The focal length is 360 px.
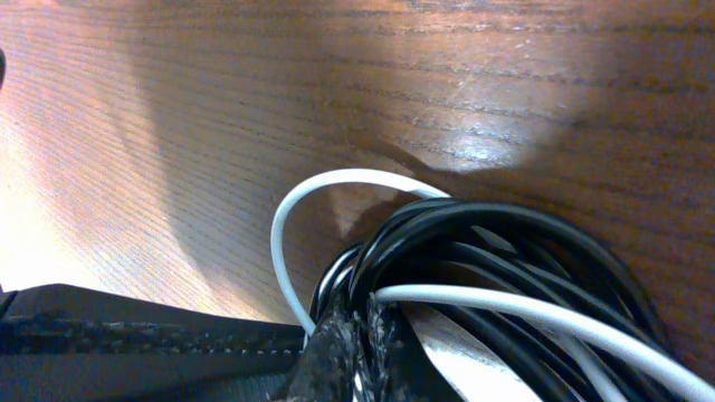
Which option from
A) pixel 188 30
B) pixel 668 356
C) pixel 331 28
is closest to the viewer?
pixel 668 356

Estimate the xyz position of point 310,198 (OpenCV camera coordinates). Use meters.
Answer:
(-0.012, 0.000, 0.102)

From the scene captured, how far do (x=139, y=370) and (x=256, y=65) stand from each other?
81mm

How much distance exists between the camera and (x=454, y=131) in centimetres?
7.5

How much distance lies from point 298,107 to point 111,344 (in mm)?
72

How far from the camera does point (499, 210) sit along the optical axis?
0.07 m

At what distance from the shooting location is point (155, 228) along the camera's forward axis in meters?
0.16

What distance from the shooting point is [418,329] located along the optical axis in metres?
0.09

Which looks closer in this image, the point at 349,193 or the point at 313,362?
the point at 313,362

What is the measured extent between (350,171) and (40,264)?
0.34 metres

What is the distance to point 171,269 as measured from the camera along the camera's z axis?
0.535ft

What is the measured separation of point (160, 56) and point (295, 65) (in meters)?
0.06

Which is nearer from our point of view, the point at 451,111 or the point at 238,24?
the point at 451,111

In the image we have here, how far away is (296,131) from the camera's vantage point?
100 mm

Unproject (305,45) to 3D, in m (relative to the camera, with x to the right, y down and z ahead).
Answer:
(-0.012, -0.039, 0.091)

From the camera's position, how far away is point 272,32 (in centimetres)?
9.6

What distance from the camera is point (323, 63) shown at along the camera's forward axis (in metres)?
0.09

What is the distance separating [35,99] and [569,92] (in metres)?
0.27

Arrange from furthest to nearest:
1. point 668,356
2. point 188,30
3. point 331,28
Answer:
1. point 188,30
2. point 331,28
3. point 668,356

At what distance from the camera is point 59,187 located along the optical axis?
0.22 meters

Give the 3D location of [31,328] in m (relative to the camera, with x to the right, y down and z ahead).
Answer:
(-0.072, 0.029, 0.080)

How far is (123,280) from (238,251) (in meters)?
0.12

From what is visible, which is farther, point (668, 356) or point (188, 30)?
point (188, 30)
